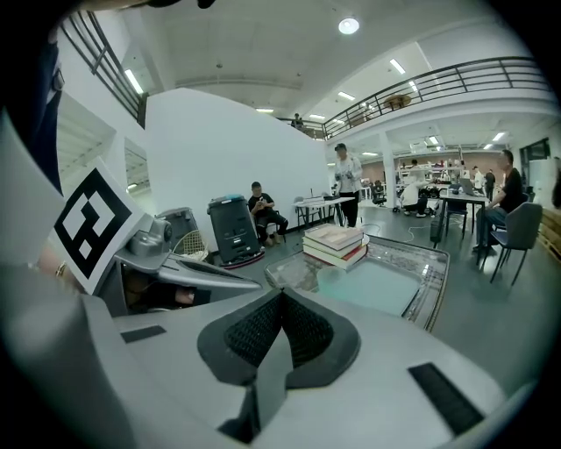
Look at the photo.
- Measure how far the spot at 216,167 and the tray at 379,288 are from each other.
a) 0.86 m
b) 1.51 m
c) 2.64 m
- c
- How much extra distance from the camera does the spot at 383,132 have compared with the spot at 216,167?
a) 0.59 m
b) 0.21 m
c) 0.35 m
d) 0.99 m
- a
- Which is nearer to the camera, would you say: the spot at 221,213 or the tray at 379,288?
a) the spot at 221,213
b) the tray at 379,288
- b
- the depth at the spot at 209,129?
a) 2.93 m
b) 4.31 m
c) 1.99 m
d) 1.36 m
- c
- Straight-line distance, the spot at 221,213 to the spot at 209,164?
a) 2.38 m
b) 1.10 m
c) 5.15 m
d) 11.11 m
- b
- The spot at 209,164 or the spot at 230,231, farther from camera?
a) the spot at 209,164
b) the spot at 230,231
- a
